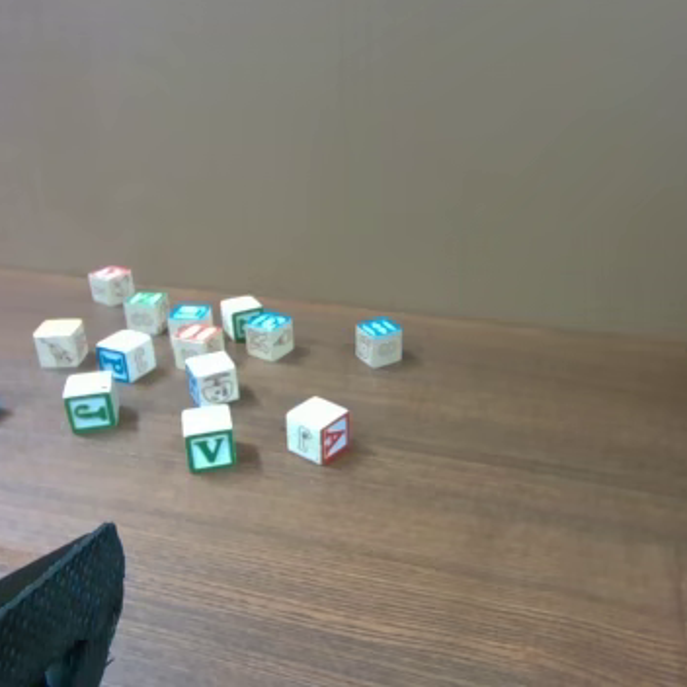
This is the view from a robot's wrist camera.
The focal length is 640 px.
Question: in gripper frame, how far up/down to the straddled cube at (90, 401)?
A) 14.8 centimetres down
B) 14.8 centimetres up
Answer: A

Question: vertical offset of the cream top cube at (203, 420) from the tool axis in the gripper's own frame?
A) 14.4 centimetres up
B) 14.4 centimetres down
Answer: B

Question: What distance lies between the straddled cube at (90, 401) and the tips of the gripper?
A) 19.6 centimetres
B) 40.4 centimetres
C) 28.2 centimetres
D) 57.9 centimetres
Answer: B

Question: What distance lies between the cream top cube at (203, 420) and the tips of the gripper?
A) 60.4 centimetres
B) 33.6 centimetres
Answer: B

